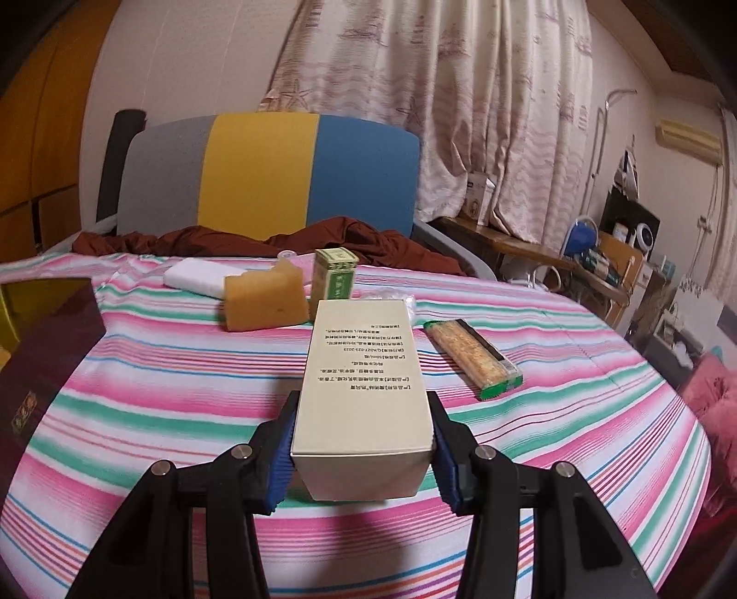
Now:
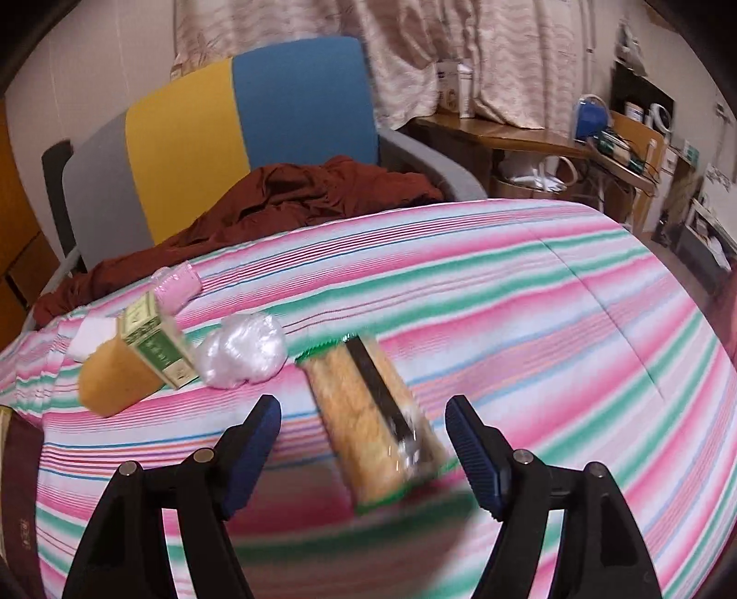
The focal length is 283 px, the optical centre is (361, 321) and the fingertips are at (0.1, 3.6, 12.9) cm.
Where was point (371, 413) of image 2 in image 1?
[480, 348]
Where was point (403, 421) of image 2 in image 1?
[497, 353]
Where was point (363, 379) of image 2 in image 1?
[471, 335]
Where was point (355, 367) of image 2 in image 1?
[465, 329]
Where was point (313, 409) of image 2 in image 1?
[435, 351]
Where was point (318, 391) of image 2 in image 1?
[443, 339]
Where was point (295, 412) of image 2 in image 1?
[426, 350]
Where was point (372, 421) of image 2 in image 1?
[482, 351]
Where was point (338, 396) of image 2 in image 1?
[458, 340]
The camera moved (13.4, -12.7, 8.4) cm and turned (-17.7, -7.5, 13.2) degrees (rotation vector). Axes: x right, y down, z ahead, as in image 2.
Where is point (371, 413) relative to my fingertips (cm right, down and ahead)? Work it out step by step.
Match in image 1: (480, 348)
Lens distortion: small
With the camera's turn undone = (480, 348) rotated by (17.7, 7.5, -13.2) degrees = (524, 223)
Disparity in y = 223 − 413 = -190 px
Pixels from centre = 223 − 321 = -98 px
Depth = (focal length × move down − pixels from centre × move ahead) / disparity = (283 × (-12.7) − (-98) × 8.4) / (-190) = (-3594.1 − (-823.2)) / (-190) = -2770.9 / (-190) = 14.6 cm
Right of the camera ≈ 0.5 cm
Down from the camera ≈ 4.9 cm
From the fingertips = (right, down, depth) − fingertips = (0.5, 4.9, 14.6) − (0.1, 3.6, 12.9) = (0.4, 1.3, 1.7) cm
Would the fingertips close on that exact spot? maybe
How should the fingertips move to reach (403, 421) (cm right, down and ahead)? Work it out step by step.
Match in image 1: (497, 353)
Lens distortion: small
With the camera's turn undone = (497, 353) rotated by (17.7, 7.5, -13.2) degrees = (545, 224)
Disparity in y = 224 − 421 = -197 px
Pixels from centre = 224 − 321 = -97 px
Depth = (focal length × move down − pixels from centre × move ahead) / disparity = (283 × (-12.7) − (-97) × 8.4) / (-197) = (-3594.1 − (-814.8)) / (-197) = -2779.3 / (-197) = 14.1 cm
Right of the camera ≈ 2.2 cm
Down from the camera ≈ 5.3 cm
From the fingertips = (right, down, depth) − fingertips = (2.2, 5.3, 14.1) − (0.1, 3.6, 12.9) = (2.1, 1.7, 1.2) cm
Would the fingertips close on that exact spot? no
